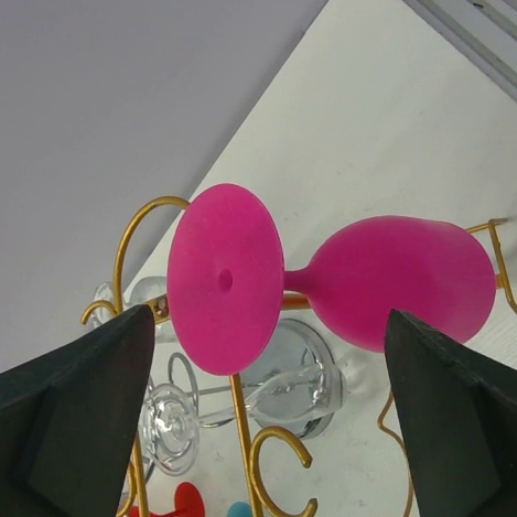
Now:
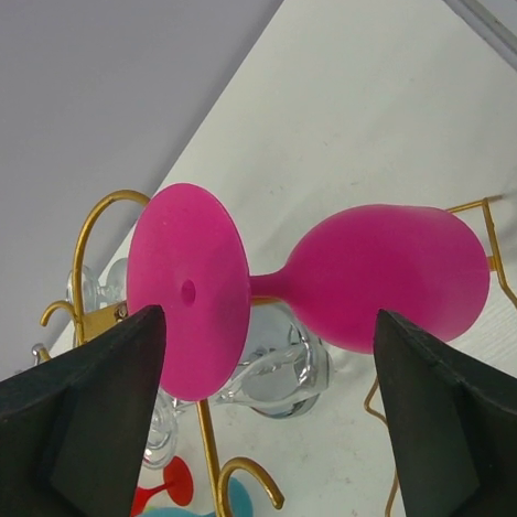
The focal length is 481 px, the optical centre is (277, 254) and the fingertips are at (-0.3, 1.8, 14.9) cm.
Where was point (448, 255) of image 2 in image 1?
[458, 262]
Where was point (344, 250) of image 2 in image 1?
[361, 251]
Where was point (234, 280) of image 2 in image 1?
[269, 268]
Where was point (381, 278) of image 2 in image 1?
[395, 276]
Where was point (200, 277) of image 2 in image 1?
[237, 266]
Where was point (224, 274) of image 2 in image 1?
[260, 262]
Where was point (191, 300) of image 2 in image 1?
[228, 287]
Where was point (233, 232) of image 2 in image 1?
[270, 225]
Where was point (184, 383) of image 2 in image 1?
[217, 360]
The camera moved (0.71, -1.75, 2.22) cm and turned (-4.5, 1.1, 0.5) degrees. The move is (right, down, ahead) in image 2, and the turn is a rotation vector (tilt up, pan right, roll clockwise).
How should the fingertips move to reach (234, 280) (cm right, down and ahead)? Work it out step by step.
Match in image 1: (269, 268)
Lens distortion: small
With the camera's turn undone = (269, 268) rotated by (4.5, -1.1, -0.5) degrees = (260, 230)
Parallax in y = 230 - 280 = -50 px
Pixels from centre = 230 - 254 = -24 px
Depth = (focal length * move down - pixels from centre * move ahead) / parallax = (481 * (-1.75) - (-24) * 2.22) / (-50) = (-841.75 - (-53.28)) / (-50) = -788.47 / (-50) = 15.8 cm
Right of the camera = (x - centre x) * depth / focal length = (234 - 277) * 15.8 / 481 = -1.4 cm
Down from the camera = (y - centre y) * depth / focal length = (280 - 254) * 15.8 / 481 = 0.9 cm
From the fingertips = (right, down, depth) - fingertips = (-1.4, 0.9, 15.8) - (-0.3, 1.8, 14.9) = (-1.1, -0.9, 0.9) cm
Is that point where the fingertips would close? maybe
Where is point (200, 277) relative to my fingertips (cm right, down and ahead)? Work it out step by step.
Match in image 1: (237, 266)
Lens distortion: small
With the camera's turn undone = (237, 266) rotated by (4.5, -1.1, -0.5) degrees = (228, 229)
Parallax in y = 229 - 277 = -48 px
Pixels from centre = 229 - 254 = -25 px
Depth = (focal length * move down - pixels from centre * move ahead) / parallax = (481 * (-1.75) - (-25) * 2.22) / (-48) = (-841.75 - (-55.5)) / (-48) = -786.25 / (-48) = 16.4 cm
Right of the camera = (x - centre x) * depth / focal length = (200 - 277) * 16.4 / 481 = -2.6 cm
Down from the camera = (y - centre y) * depth / focal length = (277 - 254) * 16.4 / 481 = 0.8 cm
From the fingertips = (right, down, depth) - fingertips = (-2.6, 0.8, 16.4) - (-0.3, 1.8, 14.9) = (-2.3, -1.0, 1.5) cm
Is that point where the fingertips would close? no
